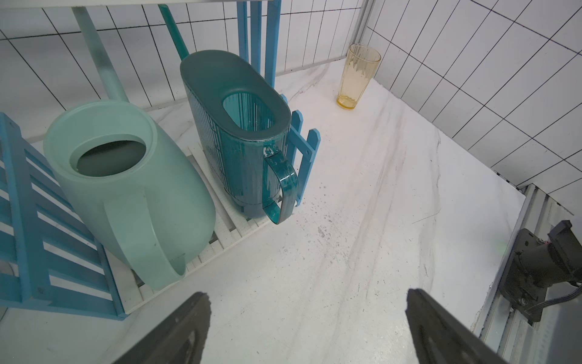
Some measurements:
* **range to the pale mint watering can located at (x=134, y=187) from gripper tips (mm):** 170
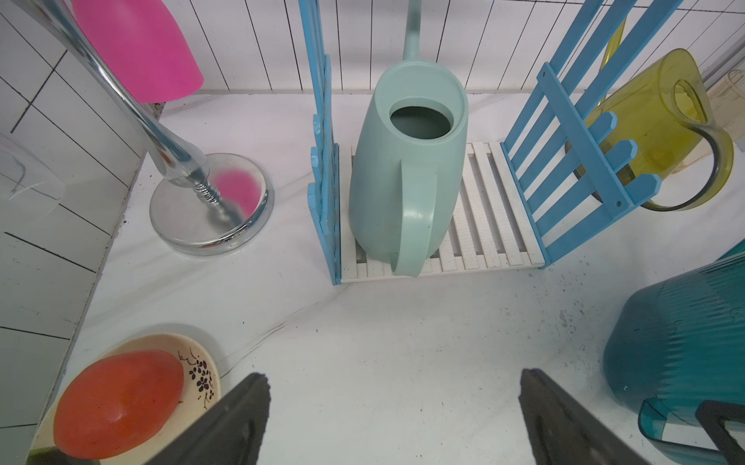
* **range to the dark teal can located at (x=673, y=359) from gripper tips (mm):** 324
